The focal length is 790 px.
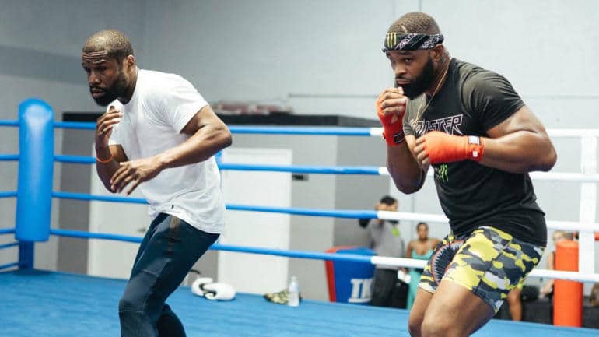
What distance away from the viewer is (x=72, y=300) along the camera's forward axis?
4438mm

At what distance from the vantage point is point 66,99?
33.6 ft

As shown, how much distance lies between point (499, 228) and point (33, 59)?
329 inches

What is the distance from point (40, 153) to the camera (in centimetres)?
497

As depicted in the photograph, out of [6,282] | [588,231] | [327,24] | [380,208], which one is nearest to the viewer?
[588,231]

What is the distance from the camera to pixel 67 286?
485cm

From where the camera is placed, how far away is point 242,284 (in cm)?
896

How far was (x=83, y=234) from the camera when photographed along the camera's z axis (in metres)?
5.11

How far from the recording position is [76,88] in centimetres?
1044

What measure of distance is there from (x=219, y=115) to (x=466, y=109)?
663 centimetres

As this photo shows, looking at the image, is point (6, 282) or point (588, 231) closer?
point (588, 231)

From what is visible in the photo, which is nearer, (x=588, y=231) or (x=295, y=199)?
(x=588, y=231)

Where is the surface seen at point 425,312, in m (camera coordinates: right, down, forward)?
(0.40, 0.45, 2.48)

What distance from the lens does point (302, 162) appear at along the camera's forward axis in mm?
8578

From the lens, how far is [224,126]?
2.60 m

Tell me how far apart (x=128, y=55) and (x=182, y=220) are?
0.60 m

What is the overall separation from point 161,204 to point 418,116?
3.08ft

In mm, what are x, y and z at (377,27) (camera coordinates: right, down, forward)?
(942, -1697, 9477)

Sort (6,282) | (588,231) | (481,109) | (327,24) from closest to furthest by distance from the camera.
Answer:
(481,109) → (588,231) → (6,282) → (327,24)

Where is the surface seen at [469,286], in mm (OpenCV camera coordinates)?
(484, 334, 2238)

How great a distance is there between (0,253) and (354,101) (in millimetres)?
4586

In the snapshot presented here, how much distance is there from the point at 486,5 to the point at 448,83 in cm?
684

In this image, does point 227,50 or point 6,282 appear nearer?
point 6,282
